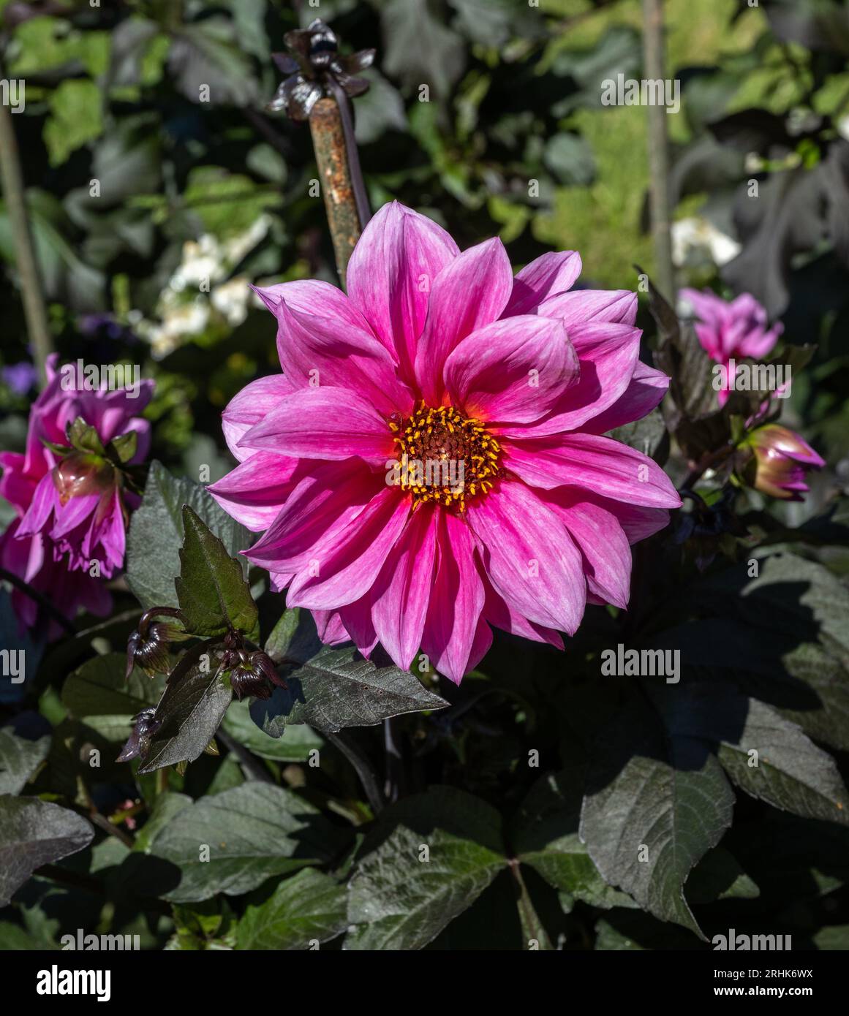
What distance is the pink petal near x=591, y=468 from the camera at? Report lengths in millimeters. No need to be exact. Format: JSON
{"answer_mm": 399}
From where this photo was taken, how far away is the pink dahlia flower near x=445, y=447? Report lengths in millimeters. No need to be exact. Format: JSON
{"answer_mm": 413}
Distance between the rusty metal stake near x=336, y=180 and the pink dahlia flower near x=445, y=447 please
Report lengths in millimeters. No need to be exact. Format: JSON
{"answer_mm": 80}
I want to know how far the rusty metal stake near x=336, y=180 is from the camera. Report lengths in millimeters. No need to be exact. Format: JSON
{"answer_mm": 442}
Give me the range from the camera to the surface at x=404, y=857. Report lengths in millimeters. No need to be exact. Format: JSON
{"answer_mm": 454}
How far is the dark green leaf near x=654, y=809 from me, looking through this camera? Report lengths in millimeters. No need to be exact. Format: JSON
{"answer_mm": 443}
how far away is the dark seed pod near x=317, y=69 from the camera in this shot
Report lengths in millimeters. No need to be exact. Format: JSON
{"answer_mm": 440}
